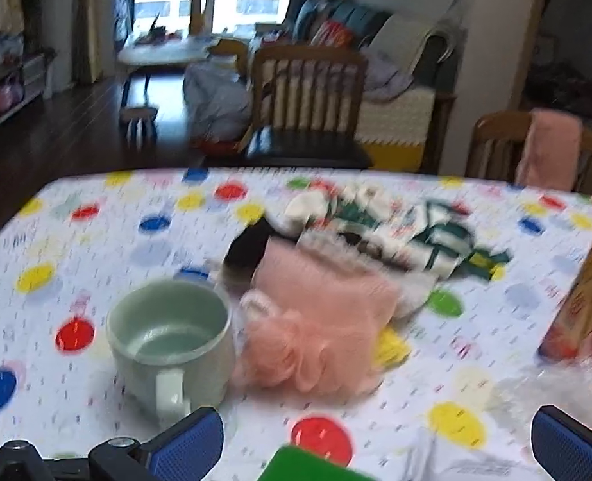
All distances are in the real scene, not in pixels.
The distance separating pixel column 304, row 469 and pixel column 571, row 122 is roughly 122 cm.
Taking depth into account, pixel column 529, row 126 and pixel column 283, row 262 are 107 cm apart.
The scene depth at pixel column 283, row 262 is 34 cm.
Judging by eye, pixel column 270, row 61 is 182 cm from the camera.
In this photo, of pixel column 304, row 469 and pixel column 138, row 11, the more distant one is pixel column 138, row 11.
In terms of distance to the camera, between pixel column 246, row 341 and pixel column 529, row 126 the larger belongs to pixel column 529, row 126.
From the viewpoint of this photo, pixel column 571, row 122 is 112 cm away.
